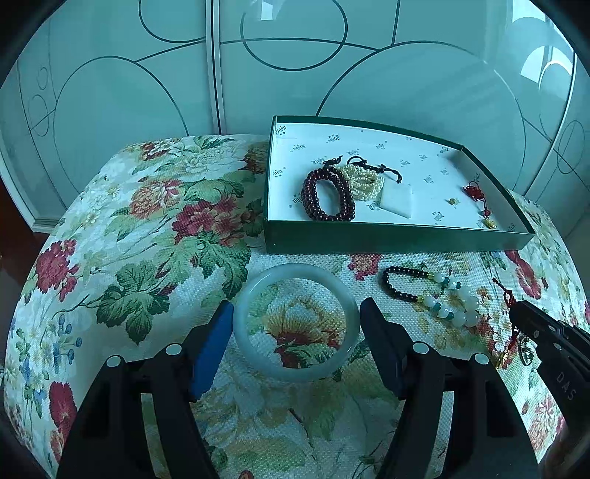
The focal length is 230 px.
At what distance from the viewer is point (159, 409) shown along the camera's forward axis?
0.142 ft

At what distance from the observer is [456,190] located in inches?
9.94

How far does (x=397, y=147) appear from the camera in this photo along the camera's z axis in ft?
0.989

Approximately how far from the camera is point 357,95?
0.921 ft

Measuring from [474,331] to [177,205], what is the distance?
29.4cm

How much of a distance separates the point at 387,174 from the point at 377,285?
0.525 ft

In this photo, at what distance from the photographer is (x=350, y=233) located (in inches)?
5.97

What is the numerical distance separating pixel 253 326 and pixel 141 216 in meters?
0.164

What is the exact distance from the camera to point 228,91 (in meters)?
0.285

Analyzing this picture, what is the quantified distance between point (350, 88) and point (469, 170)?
238mm

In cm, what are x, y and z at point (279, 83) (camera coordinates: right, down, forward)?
(-2.7, -24.5, 27.5)

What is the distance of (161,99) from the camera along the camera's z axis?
0.282m

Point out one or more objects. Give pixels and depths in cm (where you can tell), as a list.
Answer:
- pearl strand (361, 179)
- dark red bead bracelet (326, 195)
- pale jade bangle (297, 322)
- floral tablecloth (155, 236): 17.5 cm

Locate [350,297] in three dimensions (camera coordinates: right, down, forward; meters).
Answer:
(0.030, 0.028, 0.122)

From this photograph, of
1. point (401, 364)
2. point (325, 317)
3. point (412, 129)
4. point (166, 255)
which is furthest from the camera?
point (412, 129)

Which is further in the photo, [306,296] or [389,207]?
[389,207]

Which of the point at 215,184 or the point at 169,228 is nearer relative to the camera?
the point at 169,228

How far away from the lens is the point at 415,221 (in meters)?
0.203
